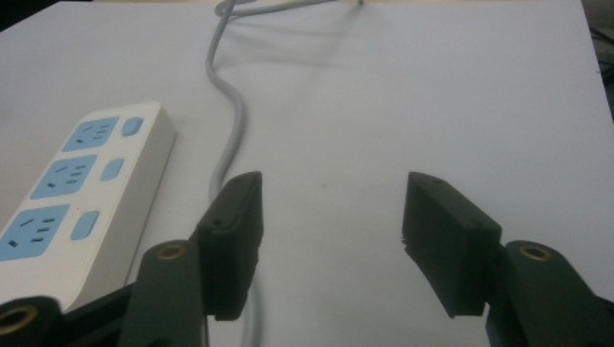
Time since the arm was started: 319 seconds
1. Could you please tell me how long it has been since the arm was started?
It has been 319 seconds since the arm was started.
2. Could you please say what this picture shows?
It shows a white power strip and a grey cable on a pale tabletop, with two dark gripper fingers in the foreground.
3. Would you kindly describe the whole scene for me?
A pale, mostly empty tabletop fills most of the view, with a white power strip with blue socket panels on the left. A grey cable runs from the top of the view down towards the bottom. Two dark gripper fingers reach in from the lower part of the image, held apart with nothing between them.
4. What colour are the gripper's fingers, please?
Black or very dark grey
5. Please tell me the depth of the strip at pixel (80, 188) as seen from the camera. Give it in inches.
The camera is 7.7 inches from the strip at pixel (80, 188).
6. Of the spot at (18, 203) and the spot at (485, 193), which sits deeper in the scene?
The spot at (18, 203), I'd say.
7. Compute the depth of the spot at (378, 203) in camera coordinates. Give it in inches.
It's 7.4 inches away.
